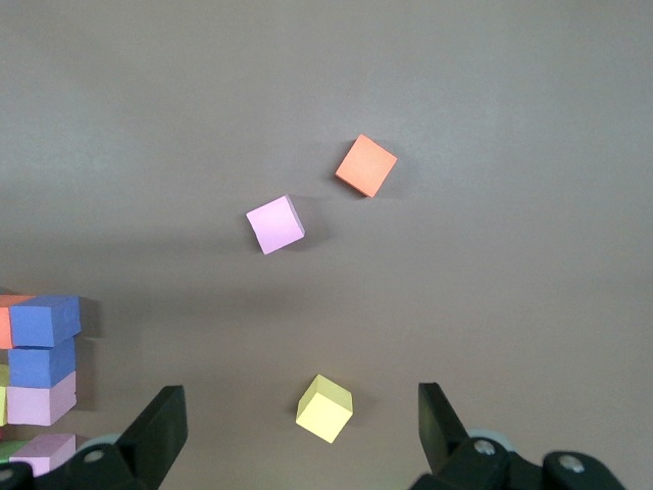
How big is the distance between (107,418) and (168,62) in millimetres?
569

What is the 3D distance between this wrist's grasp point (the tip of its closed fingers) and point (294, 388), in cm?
50.2

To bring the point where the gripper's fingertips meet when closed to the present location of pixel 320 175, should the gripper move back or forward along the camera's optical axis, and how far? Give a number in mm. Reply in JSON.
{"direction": "forward", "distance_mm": 418}

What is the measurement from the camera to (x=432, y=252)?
59.8 centimetres

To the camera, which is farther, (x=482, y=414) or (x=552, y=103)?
(x=482, y=414)

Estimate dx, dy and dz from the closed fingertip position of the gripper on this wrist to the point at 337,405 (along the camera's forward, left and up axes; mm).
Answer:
(414, -23, -174)

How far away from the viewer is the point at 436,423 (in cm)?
12.3

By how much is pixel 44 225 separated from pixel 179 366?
0.30 m

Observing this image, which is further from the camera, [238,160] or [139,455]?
[238,160]

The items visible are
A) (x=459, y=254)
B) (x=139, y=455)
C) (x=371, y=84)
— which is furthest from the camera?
(x=459, y=254)

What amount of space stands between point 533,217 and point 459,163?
139mm

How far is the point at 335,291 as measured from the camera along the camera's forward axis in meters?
0.61

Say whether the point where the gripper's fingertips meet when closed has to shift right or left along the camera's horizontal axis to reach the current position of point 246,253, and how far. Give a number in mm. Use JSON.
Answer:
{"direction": "left", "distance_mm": 115}

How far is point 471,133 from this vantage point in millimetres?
570

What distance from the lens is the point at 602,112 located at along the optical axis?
56.2 cm

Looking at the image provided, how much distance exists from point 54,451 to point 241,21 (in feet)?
2.31

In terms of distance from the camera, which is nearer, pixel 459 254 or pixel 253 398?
pixel 459 254

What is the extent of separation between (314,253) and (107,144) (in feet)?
1.13

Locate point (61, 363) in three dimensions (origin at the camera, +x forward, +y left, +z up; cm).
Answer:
(59.1, 40.4, -17.7)

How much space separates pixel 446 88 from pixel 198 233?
42.0cm

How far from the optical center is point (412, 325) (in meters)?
0.62

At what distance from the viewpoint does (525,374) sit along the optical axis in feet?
2.06

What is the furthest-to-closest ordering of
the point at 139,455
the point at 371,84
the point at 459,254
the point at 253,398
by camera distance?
1. the point at 253,398
2. the point at 459,254
3. the point at 371,84
4. the point at 139,455

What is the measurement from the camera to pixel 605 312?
610mm

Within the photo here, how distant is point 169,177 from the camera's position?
1.916 feet

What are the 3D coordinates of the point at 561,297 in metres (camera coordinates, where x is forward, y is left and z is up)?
(0.607, -0.360, -0.079)

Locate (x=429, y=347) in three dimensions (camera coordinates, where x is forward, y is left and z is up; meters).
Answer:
(0.622, -0.158, -0.159)
